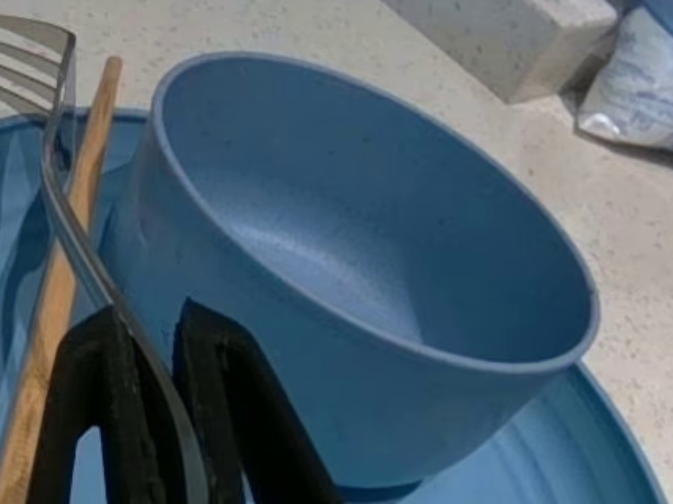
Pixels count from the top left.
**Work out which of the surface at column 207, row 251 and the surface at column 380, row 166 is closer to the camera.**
The surface at column 207, row 251.

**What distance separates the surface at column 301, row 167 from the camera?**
I'd say 306mm.

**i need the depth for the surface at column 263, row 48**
Approximately 415mm.

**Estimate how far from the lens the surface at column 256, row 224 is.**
The surface at column 256, row 224 sits about 310mm away.

